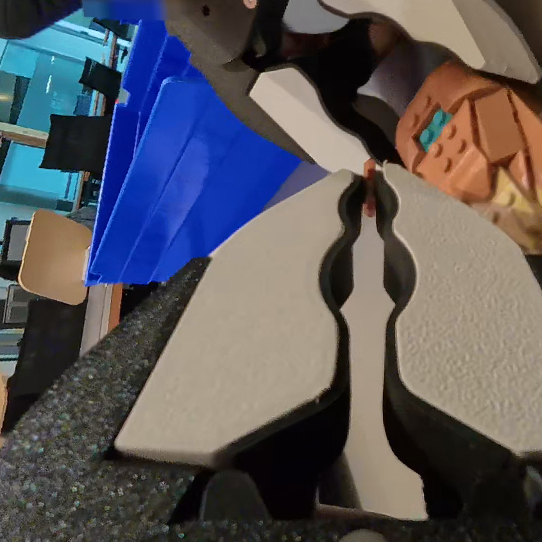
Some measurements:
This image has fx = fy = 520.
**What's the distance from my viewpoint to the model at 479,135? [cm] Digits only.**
14.9

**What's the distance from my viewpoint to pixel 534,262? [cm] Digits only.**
8.7

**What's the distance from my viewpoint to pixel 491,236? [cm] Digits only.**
9.4

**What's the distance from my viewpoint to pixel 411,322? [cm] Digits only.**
8.0

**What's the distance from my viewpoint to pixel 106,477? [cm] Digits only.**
6.9

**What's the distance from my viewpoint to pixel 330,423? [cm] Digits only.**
7.4

